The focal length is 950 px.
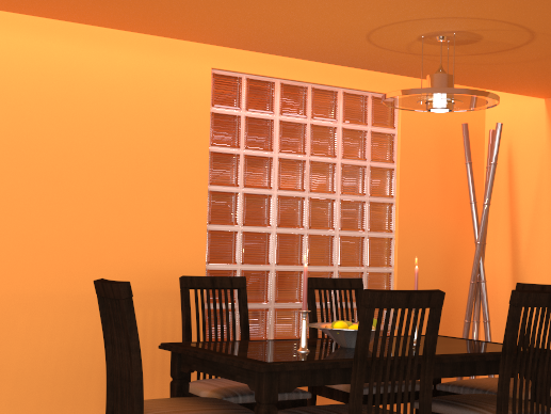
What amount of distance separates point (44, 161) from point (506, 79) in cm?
207

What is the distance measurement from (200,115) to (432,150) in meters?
1.35

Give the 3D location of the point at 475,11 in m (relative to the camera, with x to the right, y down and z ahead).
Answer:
(0.66, -0.65, 3.14)

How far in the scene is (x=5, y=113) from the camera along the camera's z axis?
3.77 metres

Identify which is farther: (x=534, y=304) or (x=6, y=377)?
(x=6, y=377)

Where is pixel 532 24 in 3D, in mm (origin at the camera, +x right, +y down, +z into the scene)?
(892, -634, 3279)

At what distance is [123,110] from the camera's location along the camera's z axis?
13.2 ft

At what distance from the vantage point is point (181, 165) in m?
4.16

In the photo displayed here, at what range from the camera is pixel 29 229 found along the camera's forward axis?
12.5 ft

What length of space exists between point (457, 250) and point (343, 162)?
33.6 inches

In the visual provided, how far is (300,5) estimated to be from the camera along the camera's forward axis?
3.15 m

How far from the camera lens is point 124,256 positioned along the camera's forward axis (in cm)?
401

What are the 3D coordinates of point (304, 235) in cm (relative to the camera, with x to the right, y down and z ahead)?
(14, 14, 450)

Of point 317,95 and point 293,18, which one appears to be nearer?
point 293,18

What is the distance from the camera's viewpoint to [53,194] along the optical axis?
3.86 m

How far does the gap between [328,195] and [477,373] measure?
5.29 feet

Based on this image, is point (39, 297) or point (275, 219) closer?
point (39, 297)

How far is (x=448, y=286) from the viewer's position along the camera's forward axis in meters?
4.95

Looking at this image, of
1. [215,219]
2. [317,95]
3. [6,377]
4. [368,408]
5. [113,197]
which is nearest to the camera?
[368,408]

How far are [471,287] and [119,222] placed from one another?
5.90 feet

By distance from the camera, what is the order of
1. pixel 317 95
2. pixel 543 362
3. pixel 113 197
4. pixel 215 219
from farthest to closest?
pixel 317 95
pixel 215 219
pixel 113 197
pixel 543 362

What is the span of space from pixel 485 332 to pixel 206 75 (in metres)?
1.86

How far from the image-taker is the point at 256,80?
173 inches
